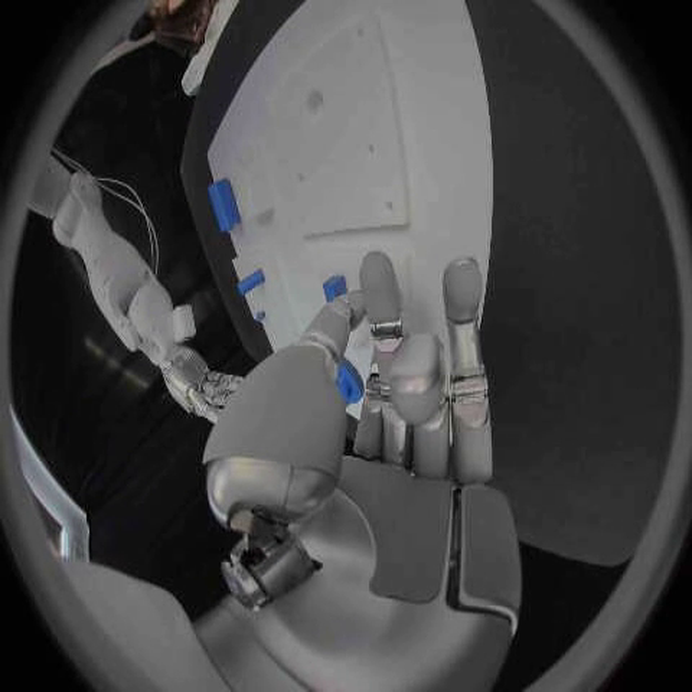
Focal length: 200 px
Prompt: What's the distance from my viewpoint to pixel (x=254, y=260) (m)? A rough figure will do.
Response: I'd estimate 0.25m.

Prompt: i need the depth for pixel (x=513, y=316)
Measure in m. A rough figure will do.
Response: The camera is 0.10m from pixel (x=513, y=316).

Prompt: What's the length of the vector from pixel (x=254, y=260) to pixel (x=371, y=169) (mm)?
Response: Estimated: 215mm.

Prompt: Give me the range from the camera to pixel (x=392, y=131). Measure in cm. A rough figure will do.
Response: Estimated at 8cm.

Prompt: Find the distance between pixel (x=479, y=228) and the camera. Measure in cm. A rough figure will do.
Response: Somewhere near 9cm.

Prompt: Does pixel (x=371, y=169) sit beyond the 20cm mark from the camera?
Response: No.

